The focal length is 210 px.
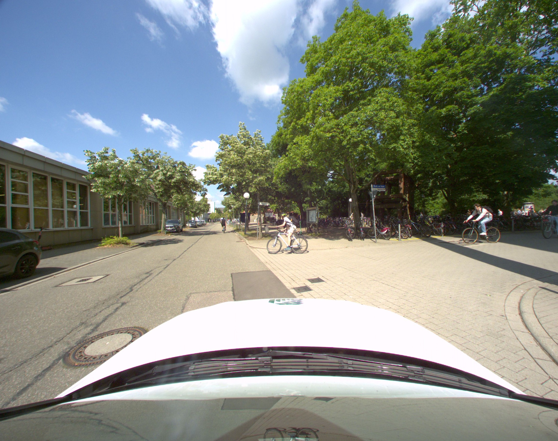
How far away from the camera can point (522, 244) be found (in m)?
8.61

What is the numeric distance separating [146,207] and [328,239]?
81.1ft

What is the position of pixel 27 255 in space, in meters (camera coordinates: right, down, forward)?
(-7.15, 1.01, 5.84)

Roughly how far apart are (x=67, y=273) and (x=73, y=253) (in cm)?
504

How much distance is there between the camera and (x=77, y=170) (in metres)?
13.3

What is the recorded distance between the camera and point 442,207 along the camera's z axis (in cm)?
3949

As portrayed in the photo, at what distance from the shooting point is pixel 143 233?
82.1ft

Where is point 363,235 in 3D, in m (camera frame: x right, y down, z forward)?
(4.42, 0.86, 11.48)

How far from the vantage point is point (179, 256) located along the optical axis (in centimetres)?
888

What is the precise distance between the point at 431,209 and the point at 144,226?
4508 cm

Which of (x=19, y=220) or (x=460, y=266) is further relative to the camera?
(x=19, y=220)

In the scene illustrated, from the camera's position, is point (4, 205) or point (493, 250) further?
point (4, 205)

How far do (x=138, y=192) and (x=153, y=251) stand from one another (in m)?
3.89

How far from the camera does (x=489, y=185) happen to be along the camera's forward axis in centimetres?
1412

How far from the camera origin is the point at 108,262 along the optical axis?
7.99 metres

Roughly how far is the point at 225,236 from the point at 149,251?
9.16 meters

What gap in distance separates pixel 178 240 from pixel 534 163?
23471 millimetres

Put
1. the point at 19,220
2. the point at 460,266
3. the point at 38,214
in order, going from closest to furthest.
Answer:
the point at 460,266 < the point at 19,220 < the point at 38,214

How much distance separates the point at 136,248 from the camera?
1215 centimetres

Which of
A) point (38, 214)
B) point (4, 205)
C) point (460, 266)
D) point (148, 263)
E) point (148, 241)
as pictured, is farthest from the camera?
point (148, 241)

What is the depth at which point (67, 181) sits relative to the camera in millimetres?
13250

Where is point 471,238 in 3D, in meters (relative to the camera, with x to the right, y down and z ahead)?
(9.44, 0.96, 10.45)

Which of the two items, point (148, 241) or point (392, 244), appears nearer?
point (392, 244)
